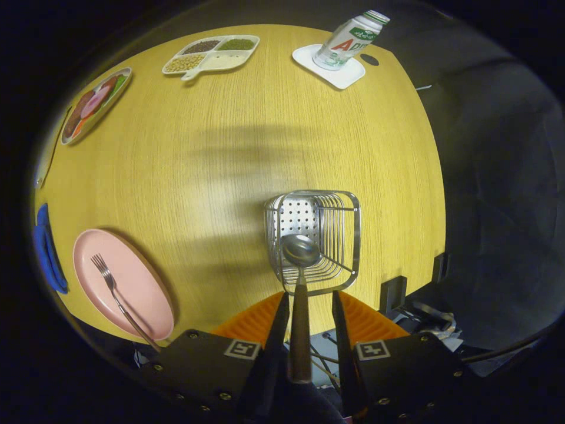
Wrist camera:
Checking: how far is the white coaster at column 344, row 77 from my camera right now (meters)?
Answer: Maybe 0.269 m.
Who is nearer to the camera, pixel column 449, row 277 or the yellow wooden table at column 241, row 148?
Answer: Going with the yellow wooden table at column 241, row 148.
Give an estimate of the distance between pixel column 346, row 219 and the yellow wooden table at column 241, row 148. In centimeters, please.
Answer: About 19.0 cm, straight-line.
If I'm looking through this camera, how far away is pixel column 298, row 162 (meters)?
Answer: Roughly 0.261 m.
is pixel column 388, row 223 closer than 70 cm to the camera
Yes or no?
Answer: Yes
